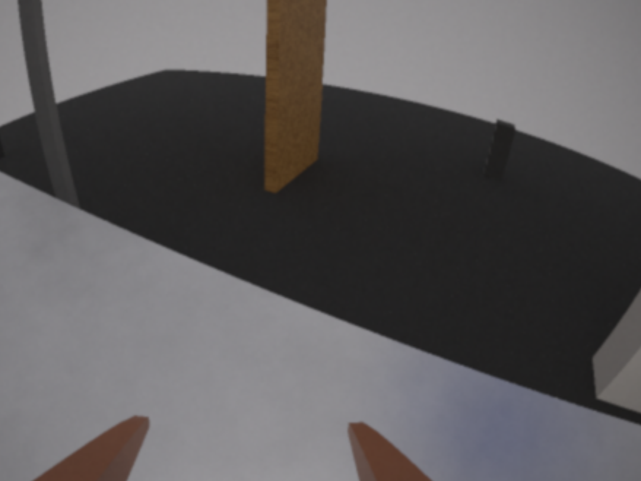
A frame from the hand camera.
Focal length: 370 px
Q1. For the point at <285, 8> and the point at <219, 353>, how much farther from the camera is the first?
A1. 121.1 cm

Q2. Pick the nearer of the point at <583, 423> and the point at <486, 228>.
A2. The point at <583, 423>

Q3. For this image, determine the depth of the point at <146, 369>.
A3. 22.5 cm

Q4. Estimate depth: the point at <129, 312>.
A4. 26.4 cm

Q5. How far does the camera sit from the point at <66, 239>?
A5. 33.0 cm

